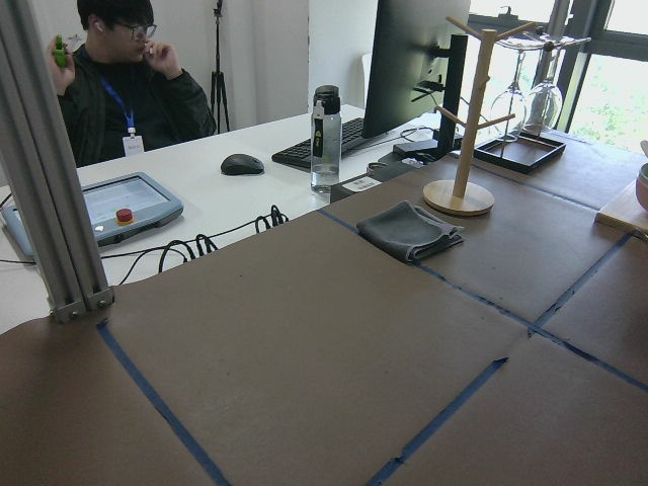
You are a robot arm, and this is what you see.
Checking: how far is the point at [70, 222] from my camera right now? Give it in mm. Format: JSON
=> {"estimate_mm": 514}
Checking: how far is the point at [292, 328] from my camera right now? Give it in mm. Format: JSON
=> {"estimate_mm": 563}
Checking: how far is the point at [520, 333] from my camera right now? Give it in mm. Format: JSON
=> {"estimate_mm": 571}
